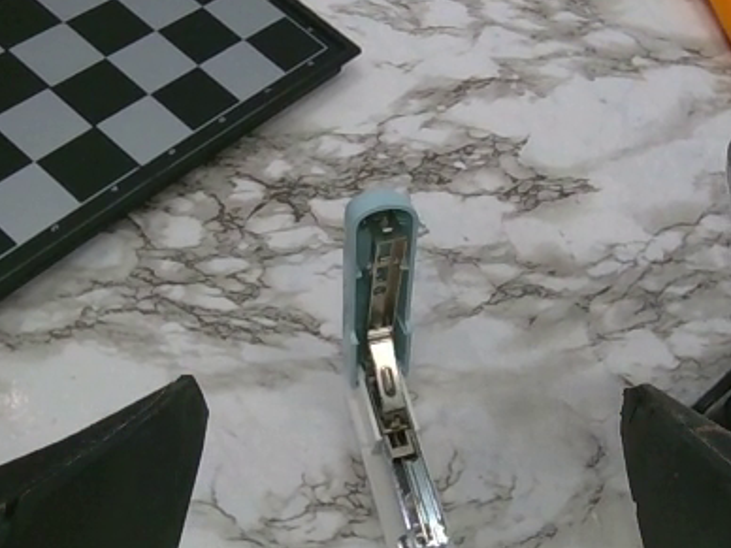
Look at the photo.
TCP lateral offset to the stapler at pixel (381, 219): 18 mm to the left
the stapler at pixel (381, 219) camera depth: 300 mm
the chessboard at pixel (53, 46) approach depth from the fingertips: 296 mm
